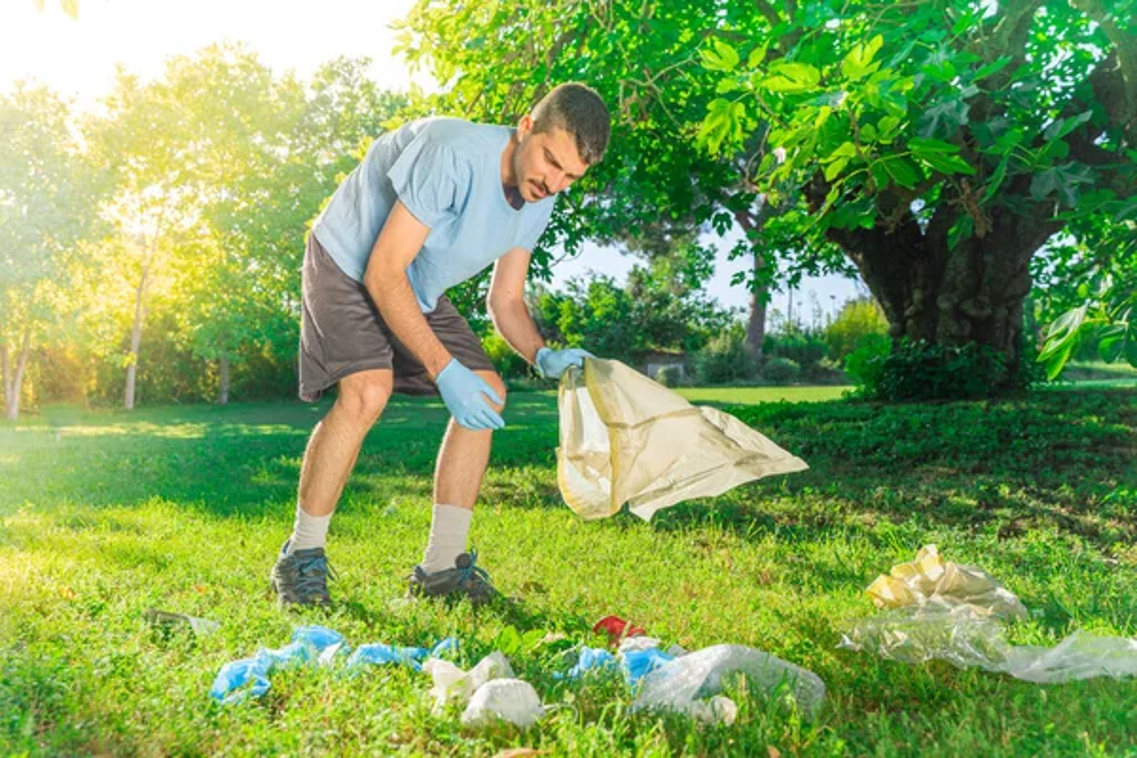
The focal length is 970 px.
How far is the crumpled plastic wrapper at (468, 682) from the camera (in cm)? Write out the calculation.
Endpoints: (428, 693), (510, 665)
Real size ~ 18.9 cm
Apparent size = sqrt((510 - 428)**2 + (693 - 665)**2) = 87 px
Distance = focal length * real size / apparent size = 970 * 18.9 / 87 = 210.7 cm
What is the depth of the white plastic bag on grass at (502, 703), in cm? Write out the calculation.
Endpoints: (462, 712), (544, 714)
Real size ~ 16.7 cm
Apparent size = sqrt((544 - 462)**2 + (714 - 712)**2) = 82 px
Distance = focal length * real size / apparent size = 970 * 16.7 / 82 = 197.5 cm
